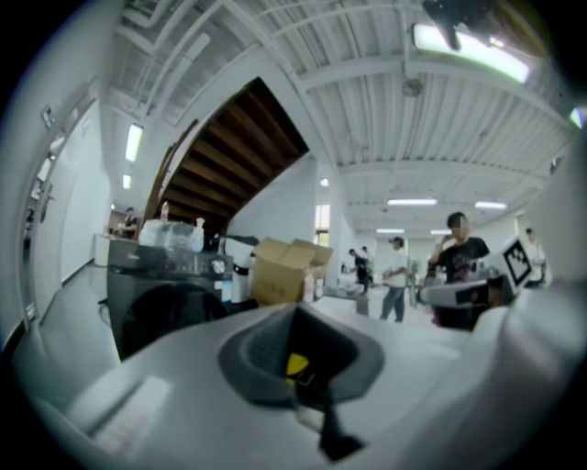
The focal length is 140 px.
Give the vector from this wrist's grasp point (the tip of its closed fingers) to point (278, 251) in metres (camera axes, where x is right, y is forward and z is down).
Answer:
(-0.160, 1.130, 0.082)

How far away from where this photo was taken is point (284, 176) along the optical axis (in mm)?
2139

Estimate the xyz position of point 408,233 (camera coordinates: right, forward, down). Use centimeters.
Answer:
(462.9, 469.9, -10.9)

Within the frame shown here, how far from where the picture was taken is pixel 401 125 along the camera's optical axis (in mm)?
1230

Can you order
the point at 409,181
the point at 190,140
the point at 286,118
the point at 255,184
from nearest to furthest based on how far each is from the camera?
the point at 190,140
the point at 286,118
the point at 255,184
the point at 409,181

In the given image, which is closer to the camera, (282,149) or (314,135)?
(314,135)

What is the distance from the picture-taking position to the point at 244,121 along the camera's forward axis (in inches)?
47.54

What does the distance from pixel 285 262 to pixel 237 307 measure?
911mm

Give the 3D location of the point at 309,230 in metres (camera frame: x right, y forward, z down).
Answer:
(0.195, 1.848, -0.073)

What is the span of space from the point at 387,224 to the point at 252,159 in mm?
5204

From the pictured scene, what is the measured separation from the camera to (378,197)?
3385mm

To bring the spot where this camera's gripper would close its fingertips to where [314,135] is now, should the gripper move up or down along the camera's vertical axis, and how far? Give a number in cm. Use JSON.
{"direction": "up", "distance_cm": 129.9}

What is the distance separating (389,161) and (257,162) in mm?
2198

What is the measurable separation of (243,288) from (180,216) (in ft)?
5.040

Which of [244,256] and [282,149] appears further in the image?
[282,149]

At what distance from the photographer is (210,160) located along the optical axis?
4.607 feet

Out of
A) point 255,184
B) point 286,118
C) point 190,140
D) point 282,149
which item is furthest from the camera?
point 255,184

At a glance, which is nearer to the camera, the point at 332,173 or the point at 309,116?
the point at 309,116

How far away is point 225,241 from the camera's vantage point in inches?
64.84

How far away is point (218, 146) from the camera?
138.2 centimetres

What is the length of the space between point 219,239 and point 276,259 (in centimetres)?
100.8

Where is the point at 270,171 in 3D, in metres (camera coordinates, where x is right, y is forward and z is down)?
(-0.391, 2.022, -1.021)

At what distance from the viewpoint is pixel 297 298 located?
101.3cm

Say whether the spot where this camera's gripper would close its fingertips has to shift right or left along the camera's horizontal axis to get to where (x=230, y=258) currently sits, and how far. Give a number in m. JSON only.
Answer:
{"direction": "left", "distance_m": 0.364}

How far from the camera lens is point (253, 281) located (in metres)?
1.256

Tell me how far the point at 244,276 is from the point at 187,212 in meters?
1.459

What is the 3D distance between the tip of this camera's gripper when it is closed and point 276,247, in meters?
1.185
